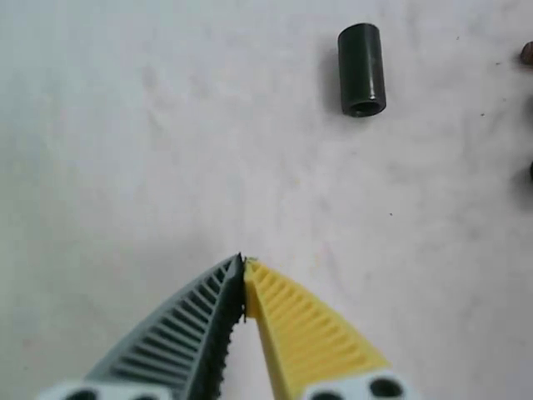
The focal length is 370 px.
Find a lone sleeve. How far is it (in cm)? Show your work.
Location: (362, 68)
Edges: (358, 24), (364, 117)
Apparent span = √((364 − 358)² + (117 − 24)²) = 93 px
Real span ≈ 4.1 cm
Depth = focal length × real span ÷ apparent span = 370 × 4.1 ÷ 93 = 16.3 cm
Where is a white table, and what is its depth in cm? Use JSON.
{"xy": [126, 125], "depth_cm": 17.3}
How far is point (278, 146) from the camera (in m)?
0.167
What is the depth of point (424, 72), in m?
0.177
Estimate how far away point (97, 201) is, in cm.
16.6
